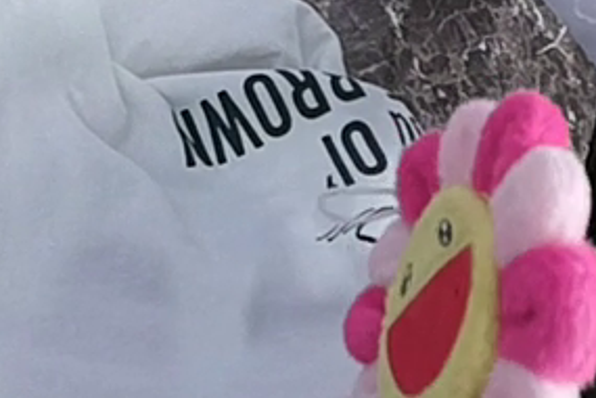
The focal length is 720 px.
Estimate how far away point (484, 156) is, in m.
0.098
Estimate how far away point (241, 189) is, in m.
0.298
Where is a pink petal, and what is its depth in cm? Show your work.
Position in the image: (542, 195)
Edge pixels: (493, 214), (588, 186)
Size in the image = sqrt((588 - 493)^2 + (214 - 186)^2) = 99 px
Real size ≈ 1.3 cm
Depth = focal length * real size / size in the image = 720 * 1.3 / 99 = 9.5 cm
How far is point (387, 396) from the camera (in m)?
0.105
